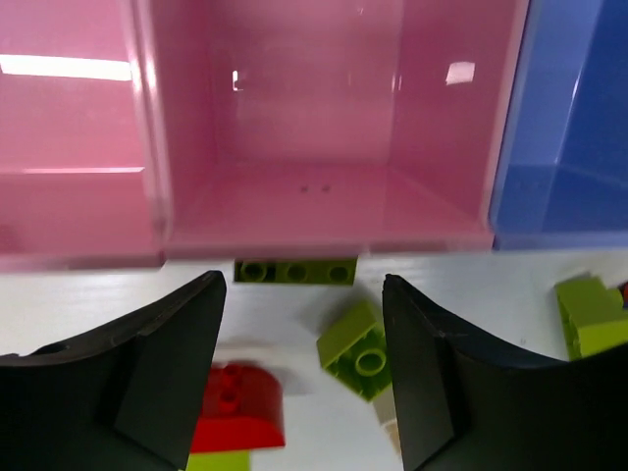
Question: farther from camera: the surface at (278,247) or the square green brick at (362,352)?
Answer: square green brick at (362,352)

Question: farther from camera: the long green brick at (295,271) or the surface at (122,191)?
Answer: long green brick at (295,271)

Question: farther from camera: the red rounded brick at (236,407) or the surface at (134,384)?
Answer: red rounded brick at (236,407)

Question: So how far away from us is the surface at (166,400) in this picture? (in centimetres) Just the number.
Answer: 10

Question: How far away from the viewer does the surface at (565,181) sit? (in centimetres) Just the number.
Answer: 14

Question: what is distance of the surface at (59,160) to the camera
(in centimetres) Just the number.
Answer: 14

